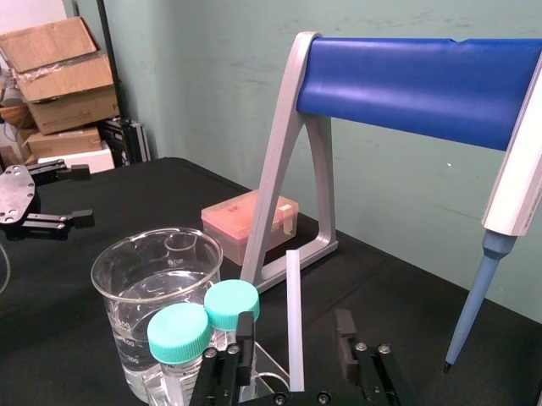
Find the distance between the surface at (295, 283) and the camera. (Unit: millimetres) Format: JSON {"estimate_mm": 163}
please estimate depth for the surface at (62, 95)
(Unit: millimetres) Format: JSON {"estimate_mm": 1495}
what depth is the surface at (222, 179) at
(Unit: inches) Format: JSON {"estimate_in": 27.5}
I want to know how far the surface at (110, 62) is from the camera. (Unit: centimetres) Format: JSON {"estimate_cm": 101.4}
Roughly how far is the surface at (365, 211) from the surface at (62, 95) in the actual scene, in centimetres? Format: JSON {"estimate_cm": 146.1}
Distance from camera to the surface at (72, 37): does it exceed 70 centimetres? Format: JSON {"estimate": true}
